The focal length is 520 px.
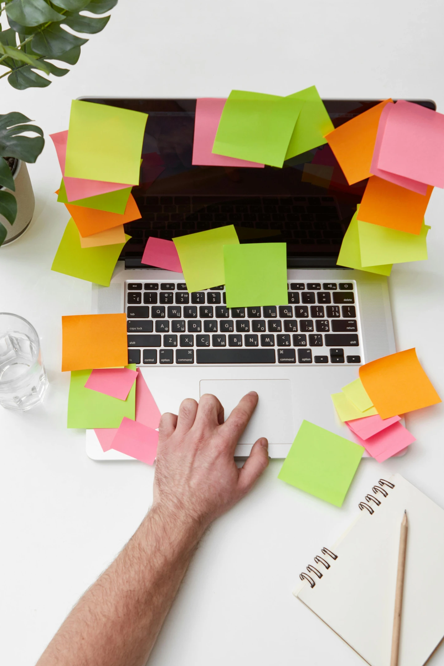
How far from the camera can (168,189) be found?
71 cm

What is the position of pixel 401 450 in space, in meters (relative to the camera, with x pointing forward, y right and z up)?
(0.71, 0.24, -0.16)

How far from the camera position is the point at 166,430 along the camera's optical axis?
715mm

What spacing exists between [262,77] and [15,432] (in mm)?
720

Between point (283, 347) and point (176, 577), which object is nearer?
point (176, 577)

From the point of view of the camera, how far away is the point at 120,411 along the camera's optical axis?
73cm

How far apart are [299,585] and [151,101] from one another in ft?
2.02

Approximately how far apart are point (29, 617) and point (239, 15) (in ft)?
3.36

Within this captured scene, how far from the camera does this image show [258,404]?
29.0 inches

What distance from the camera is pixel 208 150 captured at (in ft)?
2.17

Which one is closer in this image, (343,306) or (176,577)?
(176,577)

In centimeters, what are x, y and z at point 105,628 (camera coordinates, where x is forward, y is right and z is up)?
(60, -13, -34)

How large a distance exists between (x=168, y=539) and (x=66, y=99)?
2.41ft

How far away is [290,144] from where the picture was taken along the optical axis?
2.18ft

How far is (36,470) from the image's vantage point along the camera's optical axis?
70cm

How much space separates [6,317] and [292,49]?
689 millimetres

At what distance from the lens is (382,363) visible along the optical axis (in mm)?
745

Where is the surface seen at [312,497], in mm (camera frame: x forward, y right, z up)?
(690, 120, -218)

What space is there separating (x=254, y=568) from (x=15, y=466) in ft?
1.12

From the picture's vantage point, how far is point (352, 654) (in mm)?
618
